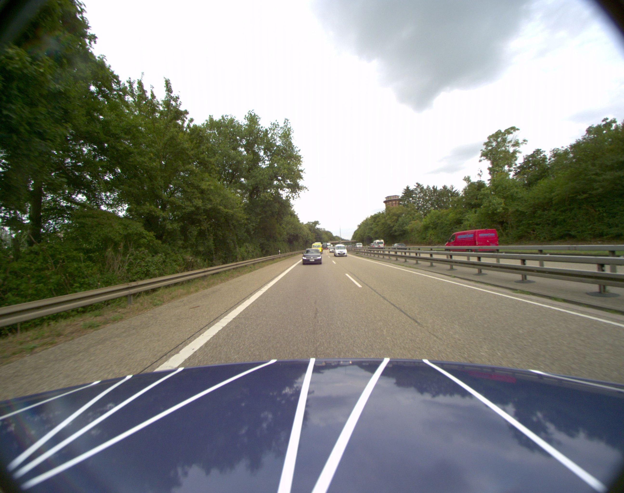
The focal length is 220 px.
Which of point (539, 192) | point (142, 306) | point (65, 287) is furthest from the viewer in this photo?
point (539, 192)

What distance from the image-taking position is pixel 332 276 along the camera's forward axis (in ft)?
39.8

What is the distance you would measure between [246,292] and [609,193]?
2947cm

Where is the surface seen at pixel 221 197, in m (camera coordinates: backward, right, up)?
(-17.71, -7.41, 4.18)

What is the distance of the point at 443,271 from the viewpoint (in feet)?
38.5

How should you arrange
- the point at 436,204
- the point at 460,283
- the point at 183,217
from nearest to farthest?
the point at 460,283 → the point at 183,217 → the point at 436,204

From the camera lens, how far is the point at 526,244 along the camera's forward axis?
24.8 m

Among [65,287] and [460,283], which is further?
[460,283]

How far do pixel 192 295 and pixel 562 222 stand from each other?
103 ft

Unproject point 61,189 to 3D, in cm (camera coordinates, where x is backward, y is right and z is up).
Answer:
(-643, -738, 176)

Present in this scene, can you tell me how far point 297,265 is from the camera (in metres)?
20.2

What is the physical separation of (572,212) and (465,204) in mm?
19090

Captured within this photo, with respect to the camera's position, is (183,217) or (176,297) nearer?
(176,297)

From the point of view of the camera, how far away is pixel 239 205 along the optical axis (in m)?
20.6

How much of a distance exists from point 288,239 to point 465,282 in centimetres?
4957

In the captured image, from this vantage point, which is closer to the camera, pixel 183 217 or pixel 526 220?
pixel 183 217

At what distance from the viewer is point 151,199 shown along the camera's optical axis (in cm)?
1505

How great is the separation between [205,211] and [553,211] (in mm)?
31336

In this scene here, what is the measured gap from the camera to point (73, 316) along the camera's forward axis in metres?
4.59

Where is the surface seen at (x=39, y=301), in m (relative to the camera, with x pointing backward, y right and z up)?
(-6.40, -8.01, -1.52)

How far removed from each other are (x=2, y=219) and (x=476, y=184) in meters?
48.5

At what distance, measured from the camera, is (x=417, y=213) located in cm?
6227

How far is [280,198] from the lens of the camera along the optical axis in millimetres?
28521
